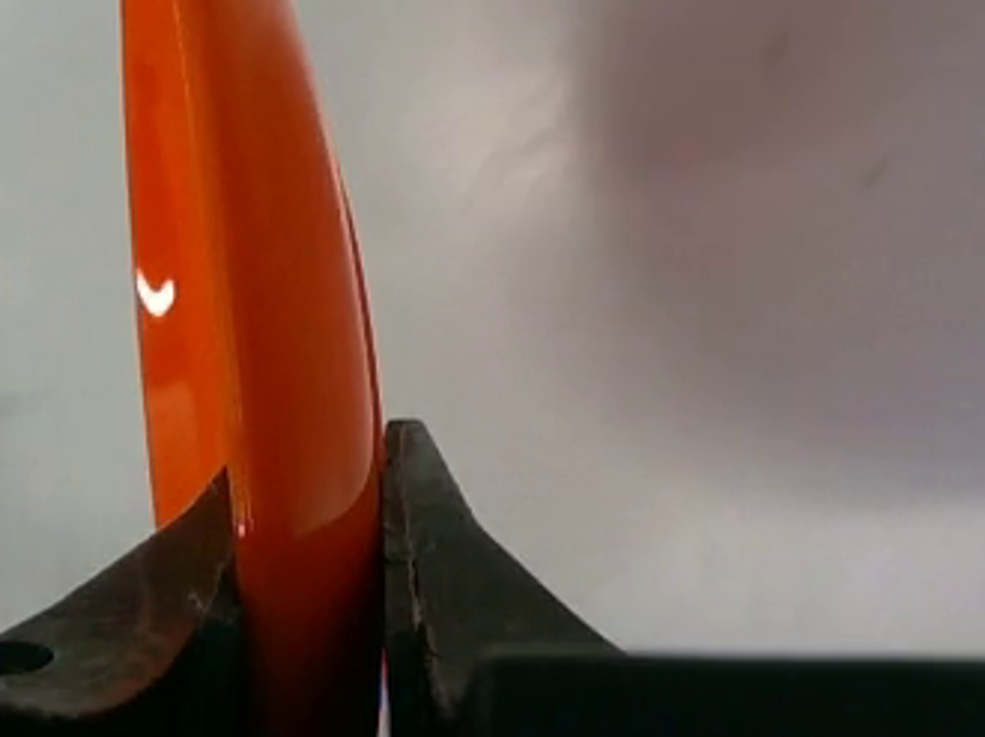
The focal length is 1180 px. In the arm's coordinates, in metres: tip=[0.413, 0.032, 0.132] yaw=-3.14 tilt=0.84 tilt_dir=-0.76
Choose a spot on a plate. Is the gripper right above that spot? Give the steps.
Plate: at (246, 335)
Going straight down, the gripper lands at: (739, 239)
Error right in the picture ≈ 0.018 m (measured in the arm's xy plane; from this camera angle, the point appears left of the landing spot)
Error up in the picture ≈ 0.030 m (measured in the arm's xy plane; from this camera angle, the point appears below the landing spot)
Picture right, in the arm's axes = (cos(yaw), sin(yaw)) = (cos(-3.14), sin(-3.14)) = (-1.000, -0.002)
Picture up, in the arm's axes = (-sin(yaw), cos(yaw)) = (0.002, -1.000)
Move = error right × picture right + error up × picture up = 0.018 × (-1.000, -0.002) + 0.030 × (0.002, -1.000) = (-0.018, -0.030) m
Target = tip + move = (0.413, 0.032) + (-0.018, -0.030) = (0.395, 0.002) m
Length of the move = √((-0.018)² + (-0.030)²) = 0.035 m
Lined up (within 0.02 m)? 0.035 ≥ 0.02, so no
